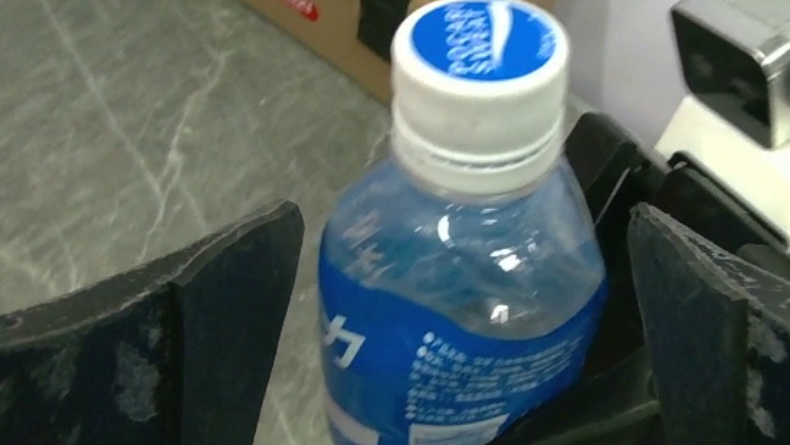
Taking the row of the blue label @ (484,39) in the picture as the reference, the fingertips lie below it.
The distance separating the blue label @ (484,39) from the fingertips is 5.7 centimetres.
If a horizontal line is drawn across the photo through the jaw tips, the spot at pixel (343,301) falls below it.
